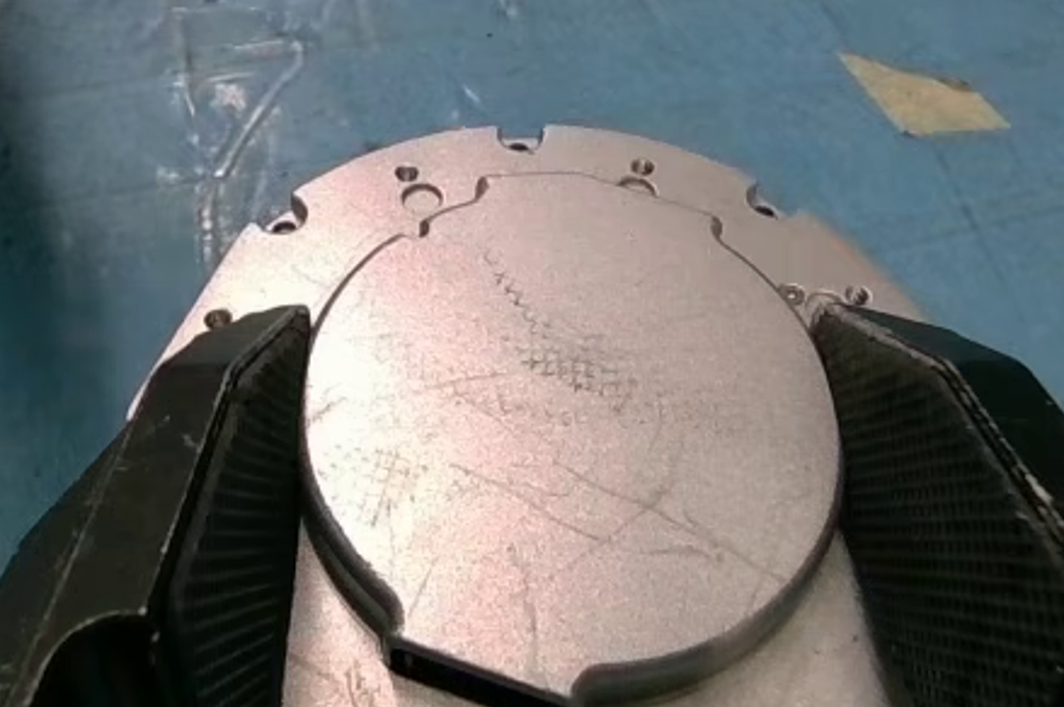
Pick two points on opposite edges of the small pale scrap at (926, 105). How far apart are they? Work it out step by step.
Physical span: about 2.9 cm
Edges: (866, 90), (1007, 126)
Span in the image = sqrt((1007 - 866)^2 + (126 - 90)^2) = 146 px
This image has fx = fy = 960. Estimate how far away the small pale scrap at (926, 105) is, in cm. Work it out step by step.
Distance = focal length * physical span / span in the image = 960 * 2.9 / 146 = 19.1 cm
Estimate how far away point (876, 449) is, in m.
0.089
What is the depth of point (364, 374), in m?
0.096
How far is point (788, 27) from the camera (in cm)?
21.3
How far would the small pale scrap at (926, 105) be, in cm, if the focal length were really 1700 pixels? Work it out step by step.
Distance = focal length * physical span / span in the image = 1700 * 2.9 / 146 = 33.8 cm
